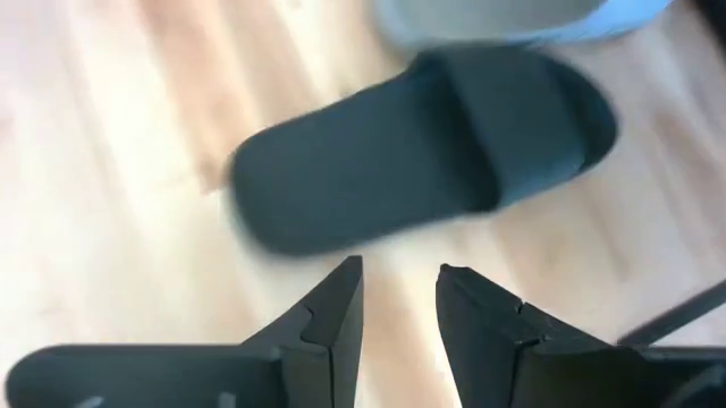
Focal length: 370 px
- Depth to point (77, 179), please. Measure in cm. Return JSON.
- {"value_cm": 20.2}
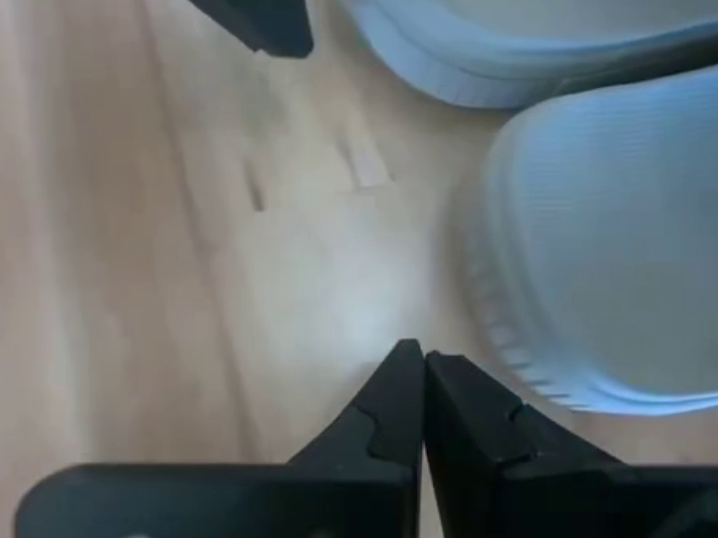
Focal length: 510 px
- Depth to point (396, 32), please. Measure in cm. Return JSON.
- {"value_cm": 13.1}
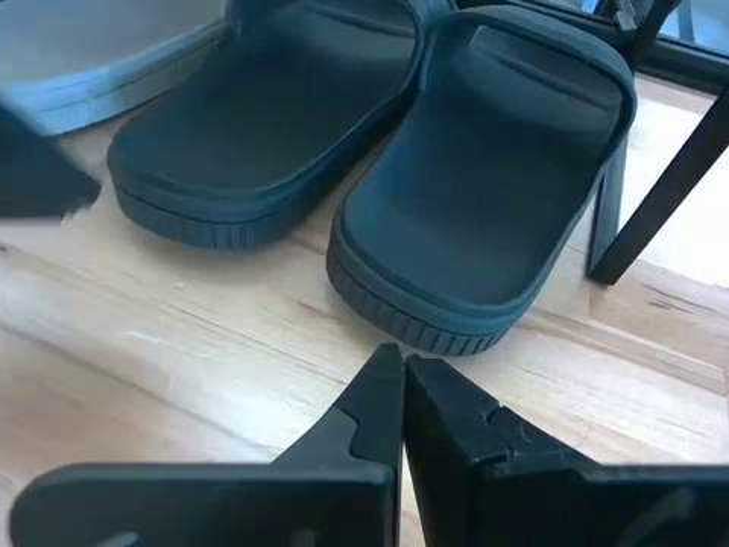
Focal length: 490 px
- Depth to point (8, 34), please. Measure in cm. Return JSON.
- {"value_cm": 22.2}
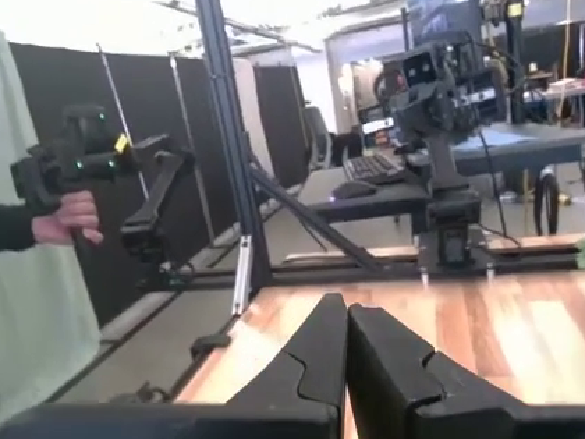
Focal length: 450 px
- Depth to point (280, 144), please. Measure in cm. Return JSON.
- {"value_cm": 512.7}
